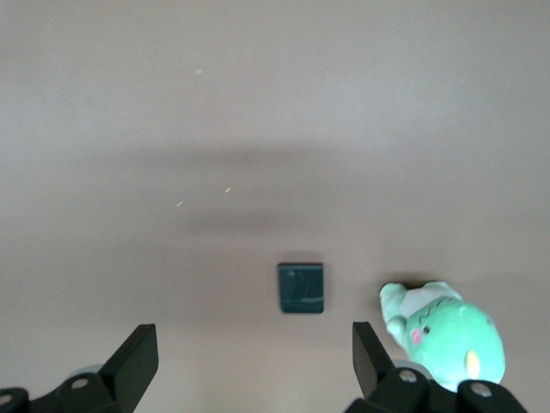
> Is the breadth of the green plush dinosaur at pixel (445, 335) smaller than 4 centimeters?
nope
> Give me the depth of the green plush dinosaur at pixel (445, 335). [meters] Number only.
0.363
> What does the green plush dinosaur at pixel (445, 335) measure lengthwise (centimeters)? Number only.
18.8
